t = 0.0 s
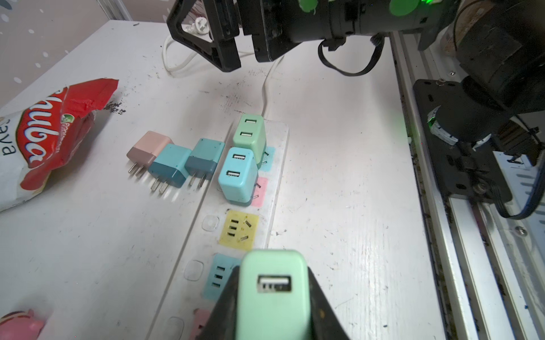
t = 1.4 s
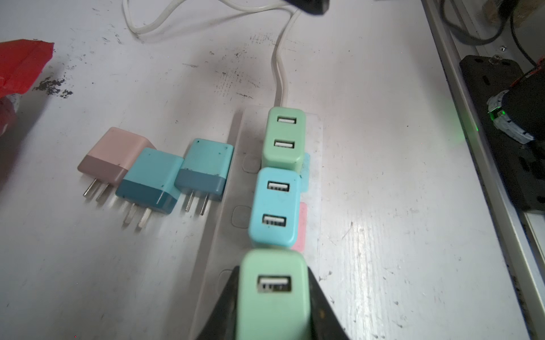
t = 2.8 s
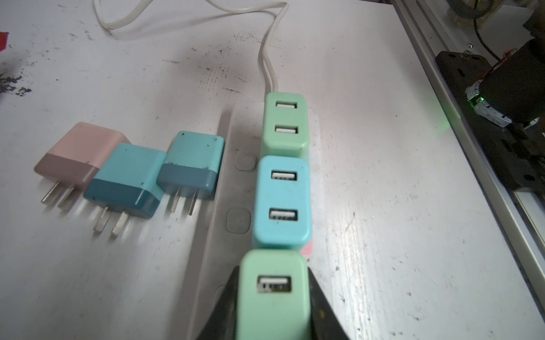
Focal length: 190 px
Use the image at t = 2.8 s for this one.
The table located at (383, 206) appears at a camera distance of 171 mm.
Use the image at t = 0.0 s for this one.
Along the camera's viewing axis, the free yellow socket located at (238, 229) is 194 mm out.
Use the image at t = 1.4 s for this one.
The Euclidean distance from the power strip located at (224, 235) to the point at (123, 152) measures 115 mm.
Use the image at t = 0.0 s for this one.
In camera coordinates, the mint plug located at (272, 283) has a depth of 68 mm.
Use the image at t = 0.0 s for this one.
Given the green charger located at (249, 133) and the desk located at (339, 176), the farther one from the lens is the desk.
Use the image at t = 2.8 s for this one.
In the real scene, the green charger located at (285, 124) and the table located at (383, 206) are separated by 125 mm, point to point.
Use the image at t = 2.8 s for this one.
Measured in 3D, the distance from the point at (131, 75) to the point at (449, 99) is 385 mm.
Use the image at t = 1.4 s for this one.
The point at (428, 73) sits 258 mm from the camera.
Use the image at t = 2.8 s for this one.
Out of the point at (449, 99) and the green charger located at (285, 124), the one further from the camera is the point at (449, 99).
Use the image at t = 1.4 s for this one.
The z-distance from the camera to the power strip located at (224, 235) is 139 mm.
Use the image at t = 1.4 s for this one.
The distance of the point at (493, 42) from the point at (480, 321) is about 361 mm.
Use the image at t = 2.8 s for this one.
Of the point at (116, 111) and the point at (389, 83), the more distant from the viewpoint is the point at (389, 83).
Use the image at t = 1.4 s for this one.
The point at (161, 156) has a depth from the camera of 167 mm.
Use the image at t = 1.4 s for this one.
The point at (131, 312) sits 144 mm from the camera.
